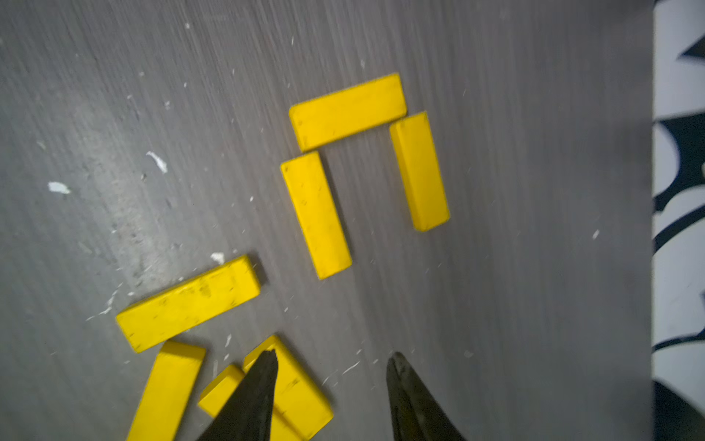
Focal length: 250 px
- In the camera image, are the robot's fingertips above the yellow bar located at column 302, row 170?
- no
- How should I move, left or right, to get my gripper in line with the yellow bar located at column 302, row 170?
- left
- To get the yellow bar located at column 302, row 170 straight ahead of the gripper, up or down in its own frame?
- up
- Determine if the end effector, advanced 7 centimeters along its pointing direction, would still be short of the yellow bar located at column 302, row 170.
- yes
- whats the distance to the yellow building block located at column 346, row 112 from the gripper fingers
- 154 millimeters
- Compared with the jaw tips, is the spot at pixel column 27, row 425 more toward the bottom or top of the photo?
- bottom
